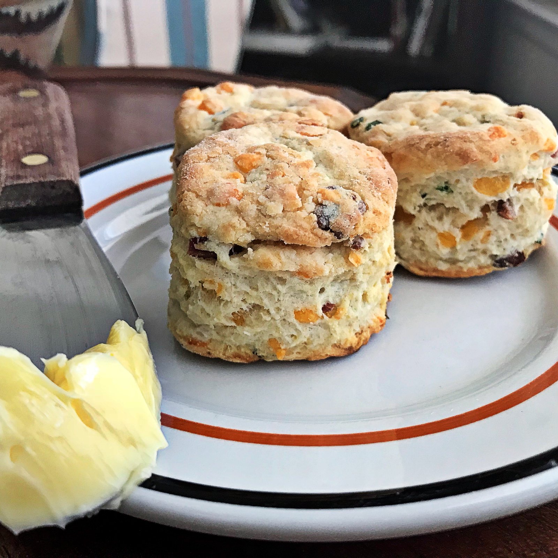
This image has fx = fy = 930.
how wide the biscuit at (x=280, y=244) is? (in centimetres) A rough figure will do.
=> 6
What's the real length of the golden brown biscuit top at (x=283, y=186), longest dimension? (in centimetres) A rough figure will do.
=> 6
